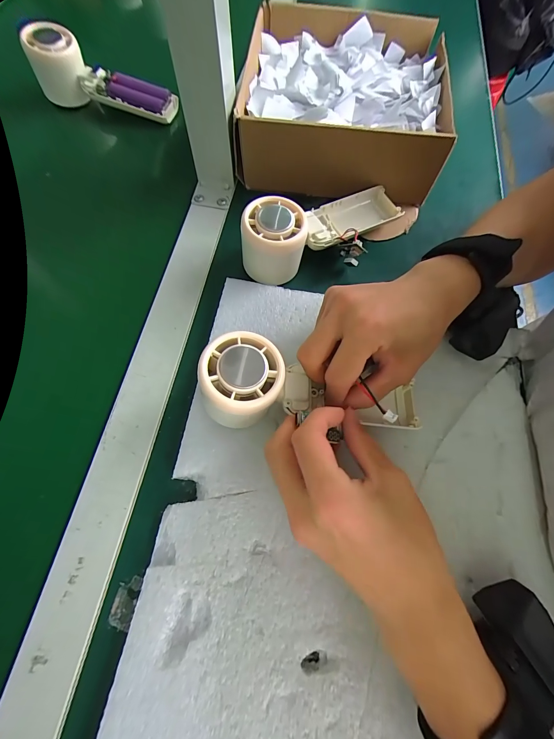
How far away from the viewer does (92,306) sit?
1.939 feet

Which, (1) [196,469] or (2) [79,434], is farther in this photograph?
(2) [79,434]

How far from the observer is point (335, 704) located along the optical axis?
0.18m

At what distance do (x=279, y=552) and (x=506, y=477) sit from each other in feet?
0.57

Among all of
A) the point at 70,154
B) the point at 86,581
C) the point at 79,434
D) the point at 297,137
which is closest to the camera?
the point at 86,581

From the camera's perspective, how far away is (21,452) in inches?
22.25

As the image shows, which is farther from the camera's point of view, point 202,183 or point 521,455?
point 202,183

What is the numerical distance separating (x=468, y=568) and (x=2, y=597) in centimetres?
61.7

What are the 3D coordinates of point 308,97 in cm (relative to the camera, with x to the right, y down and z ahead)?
(3.2, -27.5, 31.4)

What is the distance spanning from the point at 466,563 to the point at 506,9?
1.31 meters

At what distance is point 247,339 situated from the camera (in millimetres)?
209

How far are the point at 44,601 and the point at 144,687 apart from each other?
85 mm

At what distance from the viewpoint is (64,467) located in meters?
0.60

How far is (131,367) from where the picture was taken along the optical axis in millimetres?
261

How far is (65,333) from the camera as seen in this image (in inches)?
23.50

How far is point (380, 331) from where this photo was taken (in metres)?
0.19

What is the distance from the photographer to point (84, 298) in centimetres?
58.3

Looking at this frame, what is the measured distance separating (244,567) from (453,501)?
0.15 metres

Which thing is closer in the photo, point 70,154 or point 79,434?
point 70,154

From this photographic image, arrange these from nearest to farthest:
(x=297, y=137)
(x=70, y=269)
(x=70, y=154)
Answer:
(x=297, y=137) < (x=70, y=154) < (x=70, y=269)

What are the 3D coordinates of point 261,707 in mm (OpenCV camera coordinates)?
(-9, 198, 181)

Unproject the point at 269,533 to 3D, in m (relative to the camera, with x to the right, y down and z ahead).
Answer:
(-0.006, 0.114, 0.216)

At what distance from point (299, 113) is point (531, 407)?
13.48 inches
